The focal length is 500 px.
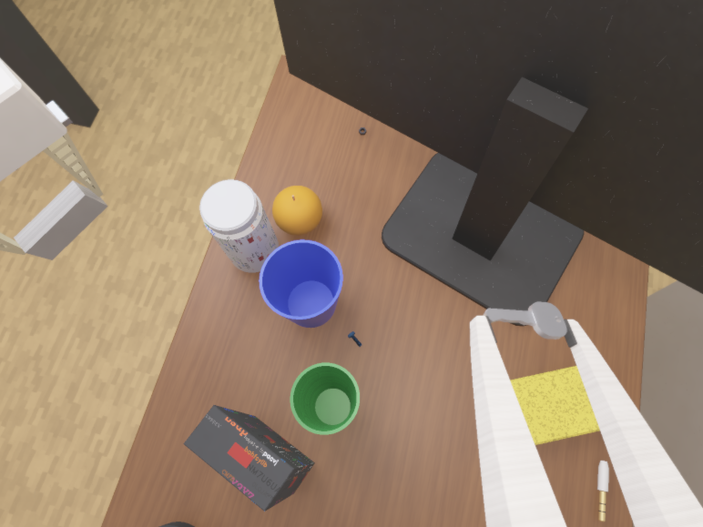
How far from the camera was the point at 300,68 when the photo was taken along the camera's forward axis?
22.10 inches

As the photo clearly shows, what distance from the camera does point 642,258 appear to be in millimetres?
485

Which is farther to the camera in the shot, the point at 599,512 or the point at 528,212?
the point at 528,212

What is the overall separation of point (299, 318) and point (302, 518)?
21.9cm

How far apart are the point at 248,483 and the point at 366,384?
0.697 ft

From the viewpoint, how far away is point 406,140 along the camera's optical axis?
696 millimetres

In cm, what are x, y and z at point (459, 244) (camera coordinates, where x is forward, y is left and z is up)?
(62.9, -13.6, 2.4)

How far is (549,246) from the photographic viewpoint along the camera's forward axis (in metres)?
0.624

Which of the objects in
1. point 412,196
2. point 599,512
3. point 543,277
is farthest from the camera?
point 412,196

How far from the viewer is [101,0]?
1964 mm

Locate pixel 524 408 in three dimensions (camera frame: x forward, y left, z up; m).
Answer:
(0.542, -0.189, -0.158)

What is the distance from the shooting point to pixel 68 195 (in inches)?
16.40

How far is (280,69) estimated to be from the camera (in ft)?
2.450

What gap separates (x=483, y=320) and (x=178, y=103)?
177.1 centimetres

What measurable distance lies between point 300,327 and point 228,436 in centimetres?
21.2

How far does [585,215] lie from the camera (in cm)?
48.2

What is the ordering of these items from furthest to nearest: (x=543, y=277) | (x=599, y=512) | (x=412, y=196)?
(x=412, y=196)
(x=543, y=277)
(x=599, y=512)

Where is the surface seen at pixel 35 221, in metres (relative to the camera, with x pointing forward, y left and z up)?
(0.417, 0.263, 0.035)

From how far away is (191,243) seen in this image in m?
1.590

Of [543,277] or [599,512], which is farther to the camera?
[543,277]

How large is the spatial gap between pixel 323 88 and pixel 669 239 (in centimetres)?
38.2

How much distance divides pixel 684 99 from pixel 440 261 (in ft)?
1.091

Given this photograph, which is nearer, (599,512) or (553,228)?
(599,512)
